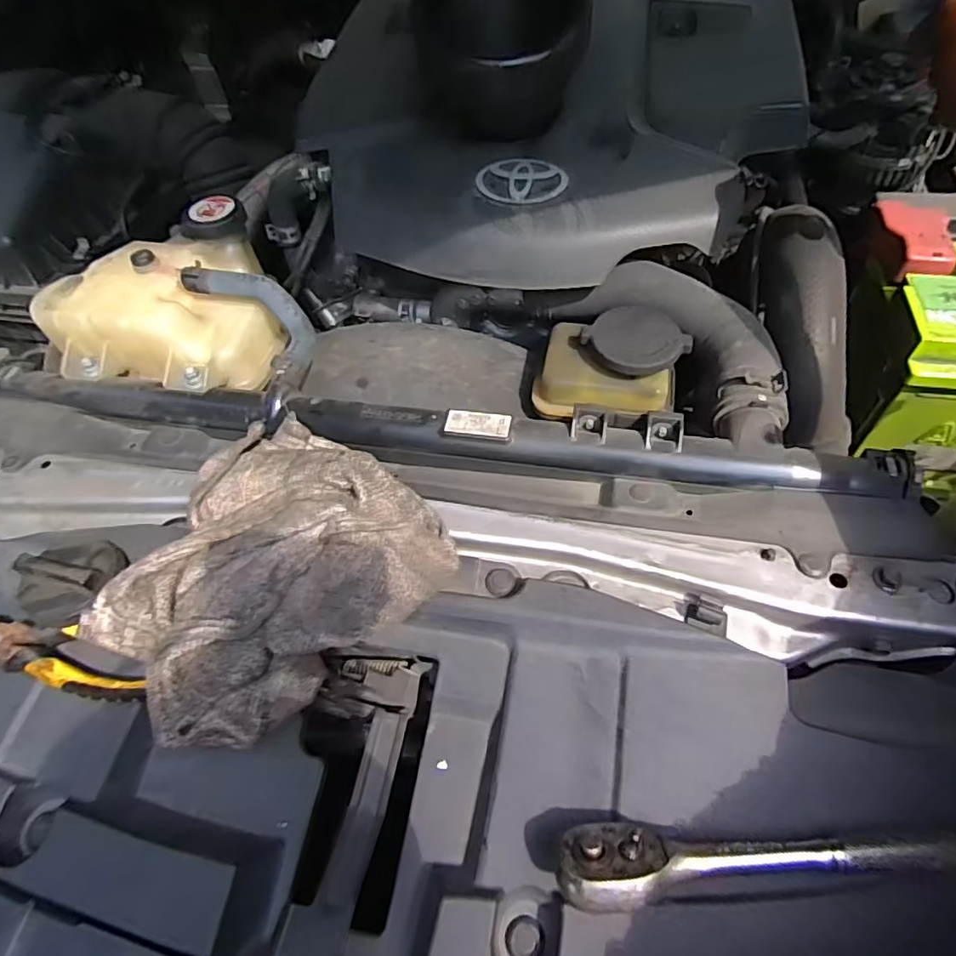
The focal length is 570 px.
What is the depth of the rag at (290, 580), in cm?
34.2
